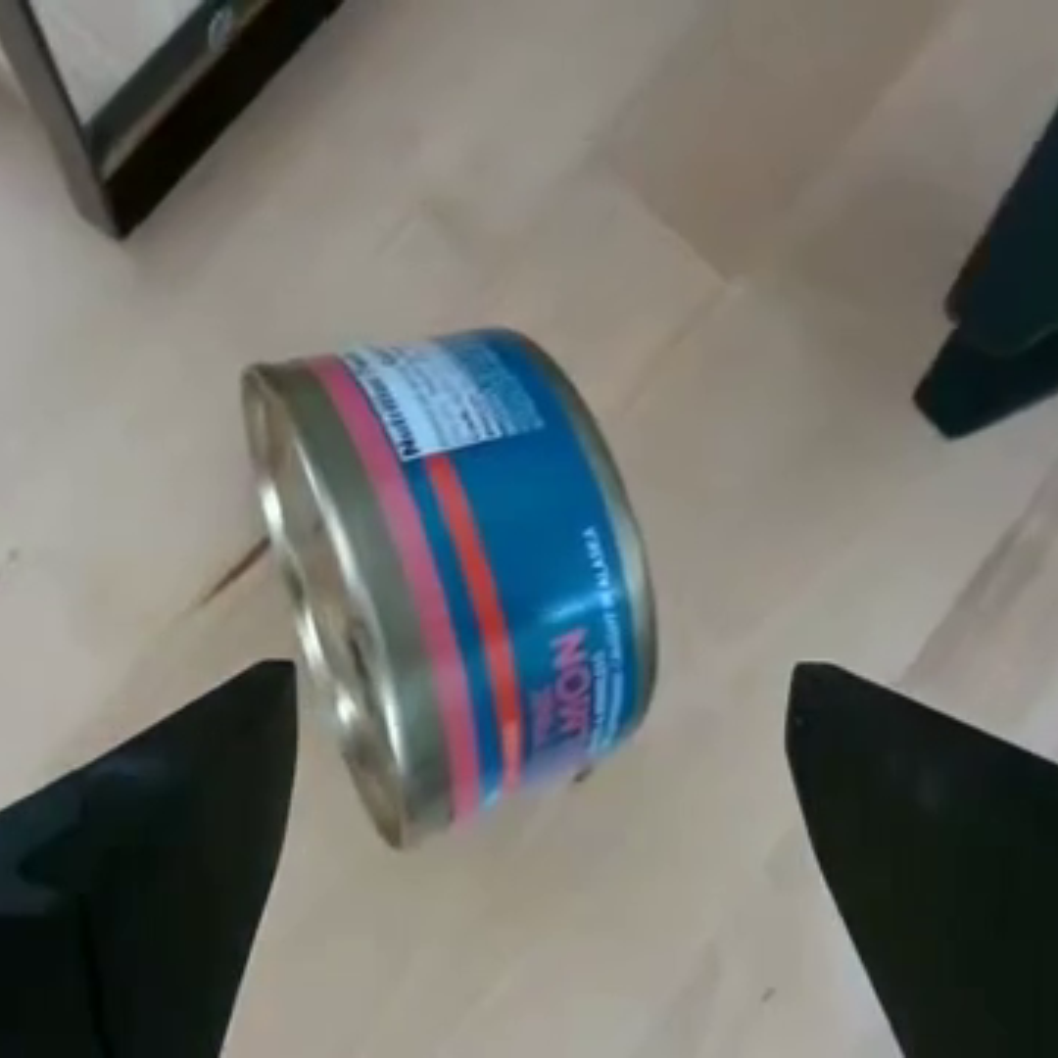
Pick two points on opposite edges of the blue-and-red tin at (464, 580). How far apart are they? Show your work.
Actual span ≈ 6.8 cm
Opposite edges: (404, 345), (518, 786)
Span in pixels = √((518 - 404)² + (786 - 345)²) = 455 px
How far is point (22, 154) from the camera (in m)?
0.199
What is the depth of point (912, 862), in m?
0.075
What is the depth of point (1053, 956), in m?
0.060
